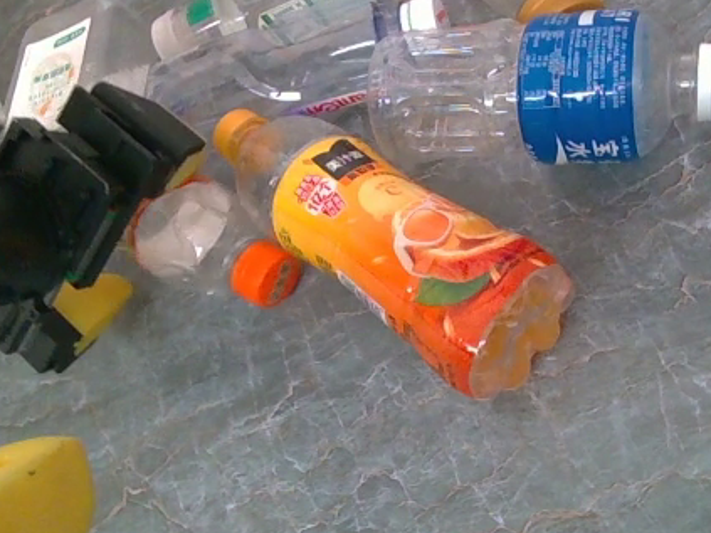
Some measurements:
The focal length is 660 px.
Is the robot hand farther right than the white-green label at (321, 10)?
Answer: Yes.
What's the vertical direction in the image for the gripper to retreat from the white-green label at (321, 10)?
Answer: Down.
